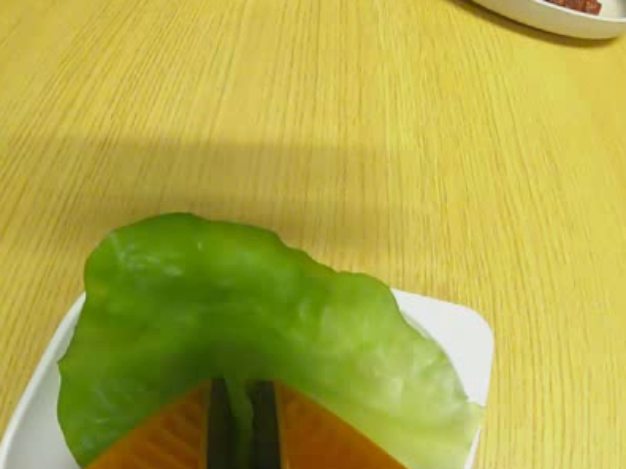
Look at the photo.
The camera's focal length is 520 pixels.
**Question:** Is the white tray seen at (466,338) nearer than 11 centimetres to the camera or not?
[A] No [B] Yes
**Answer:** A

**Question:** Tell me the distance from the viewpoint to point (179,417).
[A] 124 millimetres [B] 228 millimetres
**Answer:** A

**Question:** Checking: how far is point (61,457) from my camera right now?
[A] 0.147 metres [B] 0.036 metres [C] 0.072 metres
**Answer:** A

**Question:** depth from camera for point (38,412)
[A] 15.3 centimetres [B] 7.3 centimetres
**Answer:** A

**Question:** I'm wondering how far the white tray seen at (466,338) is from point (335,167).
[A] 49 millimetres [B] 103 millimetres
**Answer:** B

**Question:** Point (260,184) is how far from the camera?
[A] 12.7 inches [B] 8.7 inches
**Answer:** B

